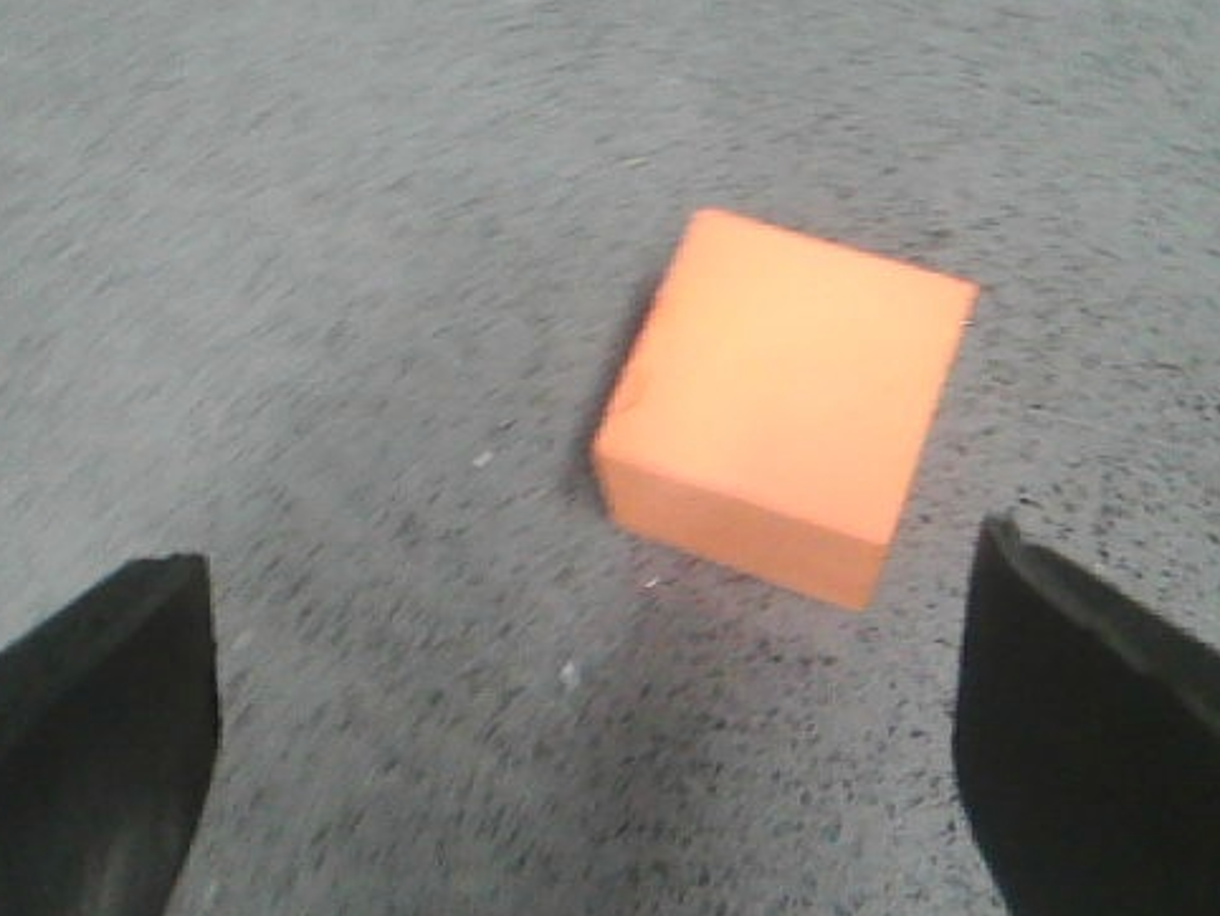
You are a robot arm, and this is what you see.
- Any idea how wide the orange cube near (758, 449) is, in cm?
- 6.1 cm.
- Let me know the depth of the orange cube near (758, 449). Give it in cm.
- 24.9 cm.
